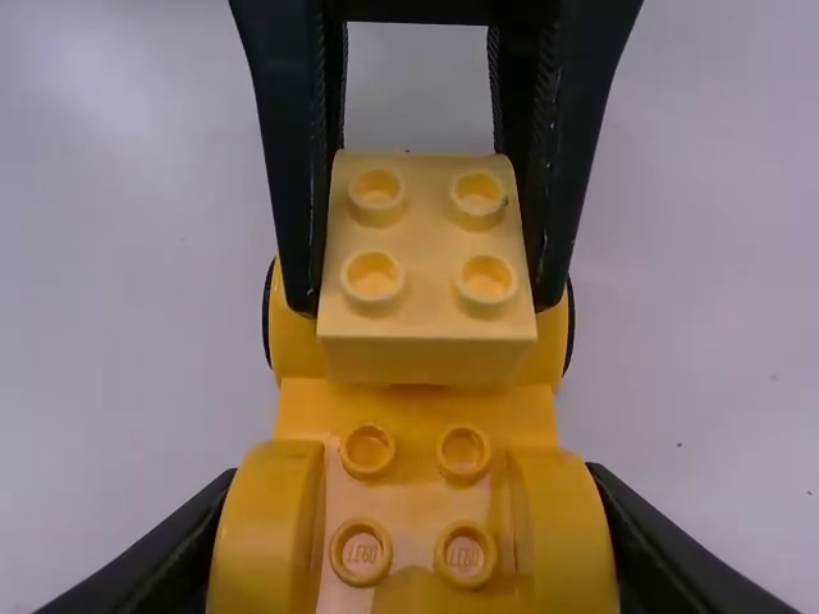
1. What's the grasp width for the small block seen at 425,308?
About 3.2 cm across.
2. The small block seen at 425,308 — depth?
About 7.5 cm from the camera.
